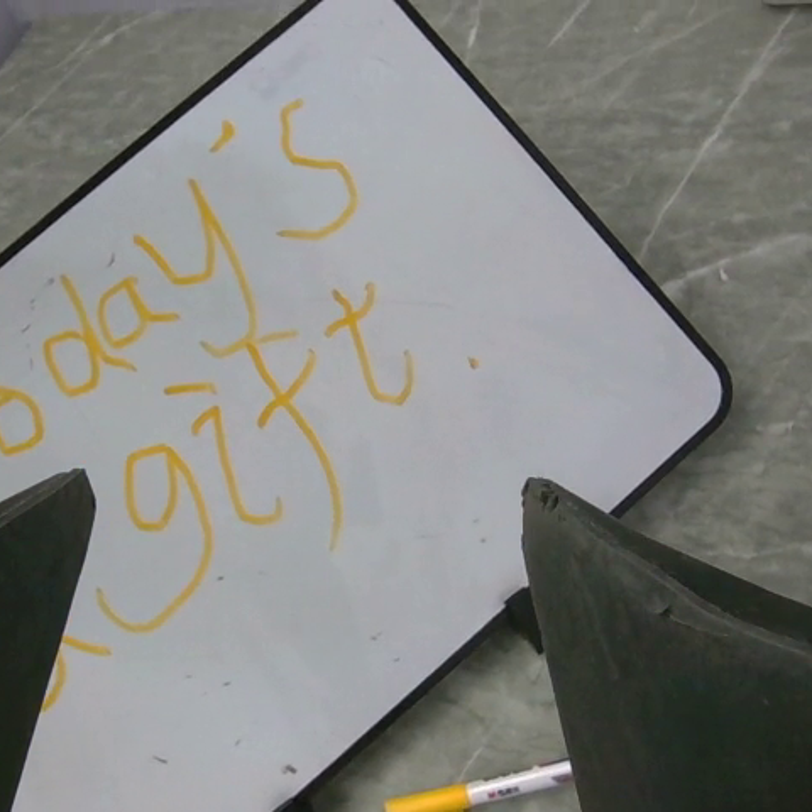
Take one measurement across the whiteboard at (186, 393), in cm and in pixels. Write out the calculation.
True size ≈ 29.3 cm
Endpoints: (39, 225), (431, 673)
Size in the image = √((431 - 39)² + (673 - 225)²) = 595 px
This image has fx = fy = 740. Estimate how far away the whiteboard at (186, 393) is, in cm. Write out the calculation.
Depth = focal length × true size / size in the image = 740 × 29.3 / 595 = 36.4 cm
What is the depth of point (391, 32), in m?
0.371
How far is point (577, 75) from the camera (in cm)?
54.7
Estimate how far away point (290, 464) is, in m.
0.361
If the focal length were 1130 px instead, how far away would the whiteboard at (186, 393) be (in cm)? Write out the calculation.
Depth = focal length × true size / size in the image = 1130 × 29.3 / 595 = 55.6 cm
